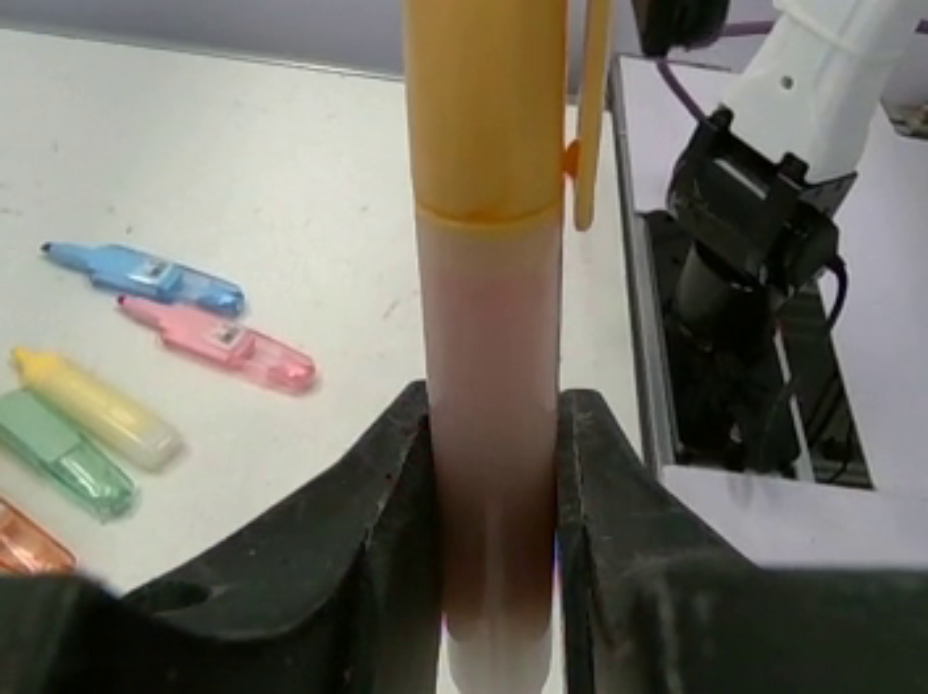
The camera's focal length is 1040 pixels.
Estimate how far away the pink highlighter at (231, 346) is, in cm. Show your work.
Real size ≈ 11.7 cm
Opposite edges: (116, 304), (313, 377)
Size in pixels = √((313 - 116)² + (377 - 304)²) = 210 px
Depth = focal length × real size / size in pixels = 1040 × 11.7 / 210 = 57.9 cm
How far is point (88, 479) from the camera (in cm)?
47.4
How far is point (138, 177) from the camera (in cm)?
63.7
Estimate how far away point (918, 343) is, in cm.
66.3
